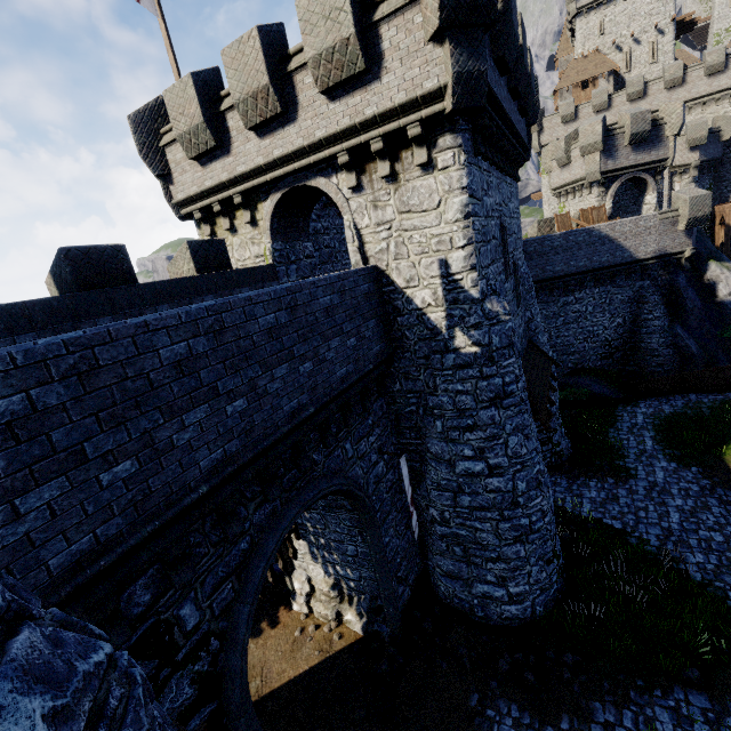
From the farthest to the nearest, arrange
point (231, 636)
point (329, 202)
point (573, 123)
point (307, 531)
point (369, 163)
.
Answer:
point (573, 123)
point (329, 202)
point (307, 531)
point (369, 163)
point (231, 636)

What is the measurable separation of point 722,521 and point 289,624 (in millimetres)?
15601

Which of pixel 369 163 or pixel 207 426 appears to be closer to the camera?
pixel 207 426

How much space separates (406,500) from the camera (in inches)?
496

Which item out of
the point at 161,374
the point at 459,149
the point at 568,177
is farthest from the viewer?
the point at 568,177

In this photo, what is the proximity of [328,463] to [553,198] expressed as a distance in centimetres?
4754

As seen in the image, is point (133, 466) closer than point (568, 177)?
Yes

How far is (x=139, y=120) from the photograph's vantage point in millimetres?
11750

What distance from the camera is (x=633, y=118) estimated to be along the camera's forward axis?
24000mm

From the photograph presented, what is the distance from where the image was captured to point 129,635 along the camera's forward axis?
185 inches

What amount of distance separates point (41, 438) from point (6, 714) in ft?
9.29

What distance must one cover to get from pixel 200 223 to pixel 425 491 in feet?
39.6

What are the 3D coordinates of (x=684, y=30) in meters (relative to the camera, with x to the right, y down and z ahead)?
(40.81, -42.85, 46.72)

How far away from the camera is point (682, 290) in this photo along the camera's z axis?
76.5 feet

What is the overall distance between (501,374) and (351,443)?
14.7ft

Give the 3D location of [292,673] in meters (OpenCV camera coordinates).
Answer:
(-2.23, 9.47, 11.24)

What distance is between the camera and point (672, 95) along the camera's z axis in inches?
1422

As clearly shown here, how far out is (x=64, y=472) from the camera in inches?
155

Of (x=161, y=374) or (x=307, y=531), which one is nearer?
(x=161, y=374)

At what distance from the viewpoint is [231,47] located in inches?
365

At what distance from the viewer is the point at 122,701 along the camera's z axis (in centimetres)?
222

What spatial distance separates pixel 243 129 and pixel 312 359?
24.8ft

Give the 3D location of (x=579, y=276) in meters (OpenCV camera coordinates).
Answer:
(13.51, -5.59, 23.06)
